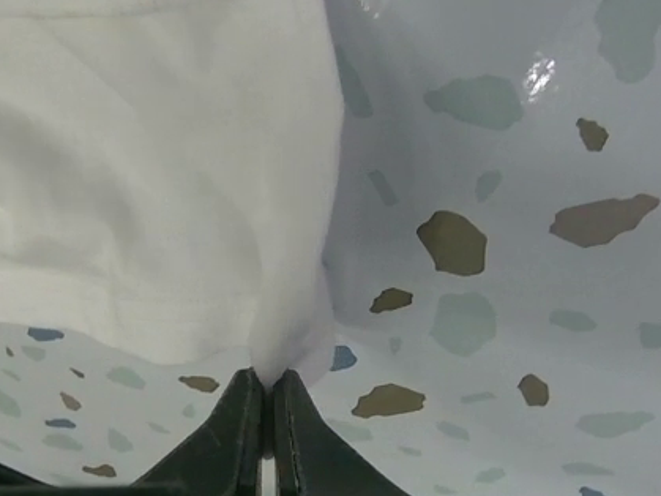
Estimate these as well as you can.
Prompt: I want to know how far pixel (x=647, y=323) is from the camera. [inches]
Response: The range from the camera to pixel (x=647, y=323) is 6.5 in.

Prompt: Camera-to-pixel (x=104, y=291) range? [inches]
Response: Looking through the camera, pixel (x=104, y=291) is about 7.1 in away.

Prompt: Give the depth of pixel (x=354, y=245) relative to the camera. [inches]
Response: Pixel (x=354, y=245) lies at roughly 6.7 in from the camera.

Prompt: Length of the straight line joining pixel (x=510, y=210) and pixel (x=256, y=131)? [inches]
Response: Between pixel (x=510, y=210) and pixel (x=256, y=131), the distance is 2.5 in.

Prompt: depth from camera for pixel (x=112, y=182)
[inches]
Response: Along the camera's viewing axis, pixel (x=112, y=182) is 6.4 in out.

Prompt: Pixel (x=104, y=291) is how far from pixel (x=548, y=394)? [inches]
Response: The vector from pixel (x=548, y=394) to pixel (x=104, y=291) has a length of 5.4 in.

